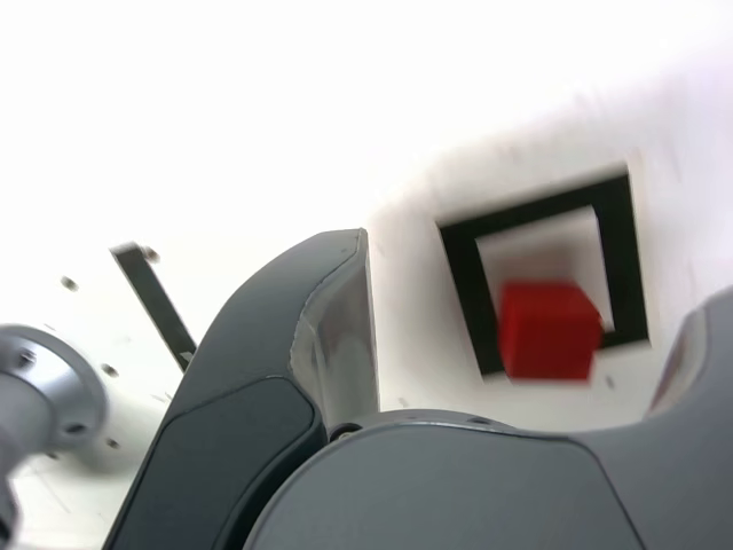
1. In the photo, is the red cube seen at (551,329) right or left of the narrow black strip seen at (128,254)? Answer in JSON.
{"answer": "right"}
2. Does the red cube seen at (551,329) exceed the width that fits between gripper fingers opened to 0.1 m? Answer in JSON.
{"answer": false}
